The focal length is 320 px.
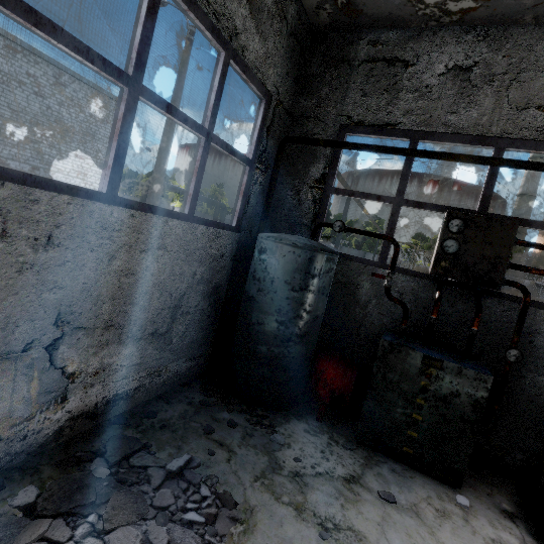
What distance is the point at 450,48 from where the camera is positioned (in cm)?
529

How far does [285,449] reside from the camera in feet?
14.5

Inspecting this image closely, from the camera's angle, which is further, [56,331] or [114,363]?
[114,363]

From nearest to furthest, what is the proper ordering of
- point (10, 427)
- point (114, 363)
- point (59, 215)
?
point (59, 215)
point (10, 427)
point (114, 363)

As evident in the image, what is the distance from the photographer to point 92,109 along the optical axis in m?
25.8

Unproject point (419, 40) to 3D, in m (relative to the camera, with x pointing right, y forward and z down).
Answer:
(2.61, 5.47, -4.10)

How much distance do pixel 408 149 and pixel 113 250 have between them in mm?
4465

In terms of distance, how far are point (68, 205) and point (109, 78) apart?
128cm

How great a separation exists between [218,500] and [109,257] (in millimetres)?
2710

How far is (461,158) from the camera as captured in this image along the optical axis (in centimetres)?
469

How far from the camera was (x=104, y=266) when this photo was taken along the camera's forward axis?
3.43 meters

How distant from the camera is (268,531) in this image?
10.5 feet

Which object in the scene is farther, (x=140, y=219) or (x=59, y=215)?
(x=140, y=219)

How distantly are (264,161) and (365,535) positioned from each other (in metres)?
5.41

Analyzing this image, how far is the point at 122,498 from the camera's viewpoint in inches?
120

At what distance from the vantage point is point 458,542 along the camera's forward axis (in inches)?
144

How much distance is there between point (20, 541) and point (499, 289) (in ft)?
19.3

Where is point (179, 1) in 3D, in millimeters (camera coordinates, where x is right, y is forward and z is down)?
(-1022, 3374, -2991)

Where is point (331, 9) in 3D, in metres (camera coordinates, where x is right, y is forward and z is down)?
(1.07, 5.53, -4.74)

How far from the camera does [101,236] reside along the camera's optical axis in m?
3.29

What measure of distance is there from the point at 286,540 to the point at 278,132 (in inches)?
232

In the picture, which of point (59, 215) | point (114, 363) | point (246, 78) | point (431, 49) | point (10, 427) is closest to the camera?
point (59, 215)

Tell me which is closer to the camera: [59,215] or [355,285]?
[59,215]
